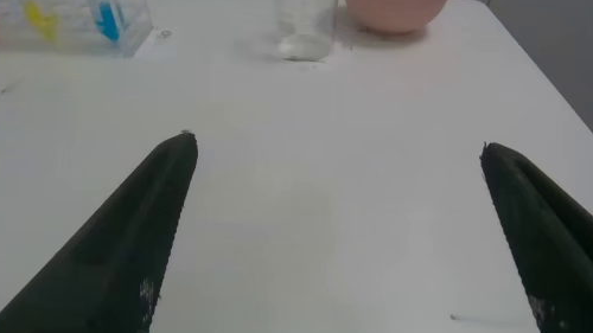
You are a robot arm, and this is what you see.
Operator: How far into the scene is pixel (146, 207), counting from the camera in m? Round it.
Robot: I'd say 0.09 meters.
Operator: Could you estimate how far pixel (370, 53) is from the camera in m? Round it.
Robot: Roughly 0.47 meters from the viewpoint.
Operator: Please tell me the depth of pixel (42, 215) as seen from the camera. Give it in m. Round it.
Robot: 0.28 meters, roughly.
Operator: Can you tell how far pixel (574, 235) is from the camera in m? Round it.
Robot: About 0.08 meters.
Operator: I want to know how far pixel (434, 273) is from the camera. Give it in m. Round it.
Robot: Pixel (434, 273) sits about 0.25 meters away.
